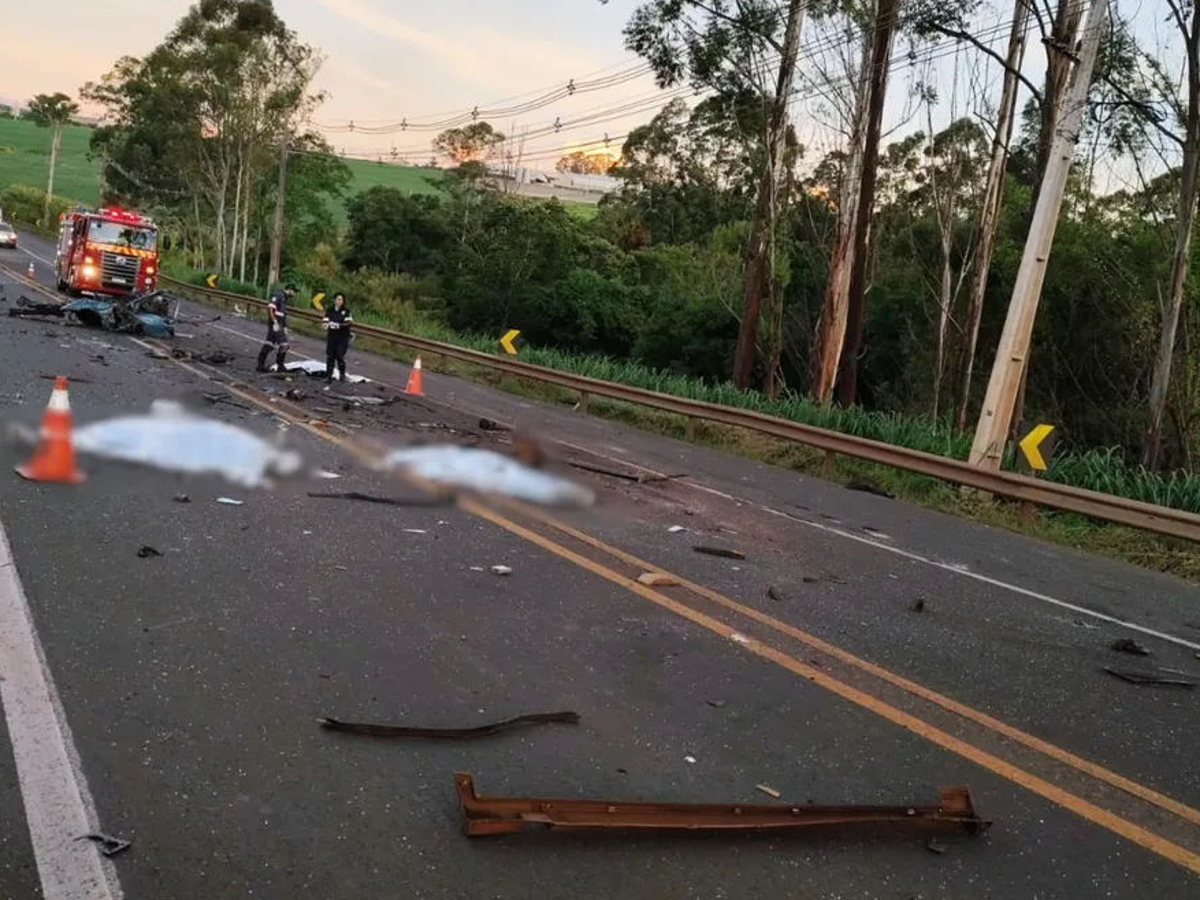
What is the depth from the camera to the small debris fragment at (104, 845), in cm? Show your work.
Edge pixels: (79, 836), (127, 851)
True size across the view ≈ 15.7 cm
Size in pixels = √((127 − 79)² + (851 − 836)²) = 50 px
Focal length ≈ 1080 px
Depth = focal length × true size / size in pixels = 1080 × 15.7 / 50 = 339.1 cm
